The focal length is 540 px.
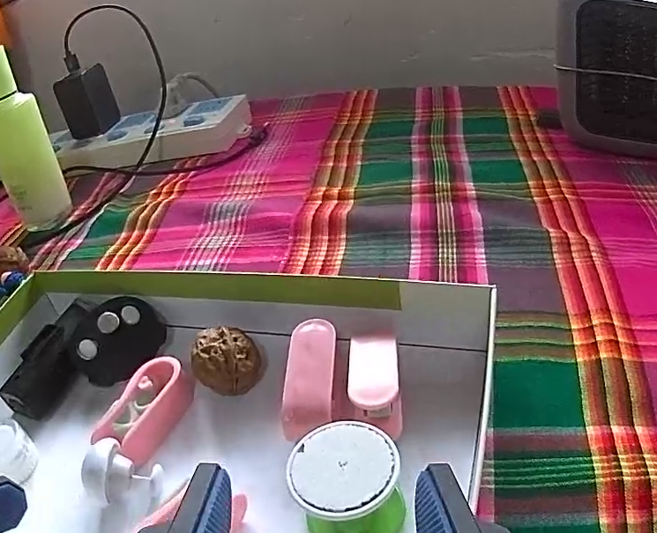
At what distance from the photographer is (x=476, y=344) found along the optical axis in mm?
216

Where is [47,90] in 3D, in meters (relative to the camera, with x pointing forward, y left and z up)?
(0.635, 0.372, 0.249)

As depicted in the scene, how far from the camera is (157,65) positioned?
603mm

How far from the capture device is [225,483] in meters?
0.106

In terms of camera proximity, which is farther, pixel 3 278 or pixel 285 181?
pixel 285 181

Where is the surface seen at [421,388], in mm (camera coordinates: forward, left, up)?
(208, -37, -48)

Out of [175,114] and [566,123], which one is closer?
[566,123]

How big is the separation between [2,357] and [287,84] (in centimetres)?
45.0

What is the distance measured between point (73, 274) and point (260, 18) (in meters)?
0.414

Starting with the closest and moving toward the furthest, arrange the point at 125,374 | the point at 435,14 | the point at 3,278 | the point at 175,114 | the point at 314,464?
the point at 314,464 < the point at 125,374 < the point at 3,278 < the point at 175,114 < the point at 435,14

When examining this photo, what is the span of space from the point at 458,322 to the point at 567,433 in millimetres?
62

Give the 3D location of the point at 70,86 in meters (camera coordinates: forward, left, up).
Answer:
(0.451, 0.238, 0.176)

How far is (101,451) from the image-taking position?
0.581 feet

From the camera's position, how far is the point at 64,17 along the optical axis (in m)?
0.577

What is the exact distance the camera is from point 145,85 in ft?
2.030

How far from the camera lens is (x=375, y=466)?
5.83 inches

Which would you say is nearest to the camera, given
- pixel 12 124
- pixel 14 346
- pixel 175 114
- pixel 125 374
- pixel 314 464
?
pixel 314 464

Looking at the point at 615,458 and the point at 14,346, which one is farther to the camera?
the point at 14,346

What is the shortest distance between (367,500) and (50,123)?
703 millimetres

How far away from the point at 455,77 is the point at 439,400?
0.451 metres

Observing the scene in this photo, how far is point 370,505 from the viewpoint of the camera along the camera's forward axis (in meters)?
0.139

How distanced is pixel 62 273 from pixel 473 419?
216 mm

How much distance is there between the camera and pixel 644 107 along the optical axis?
316 millimetres
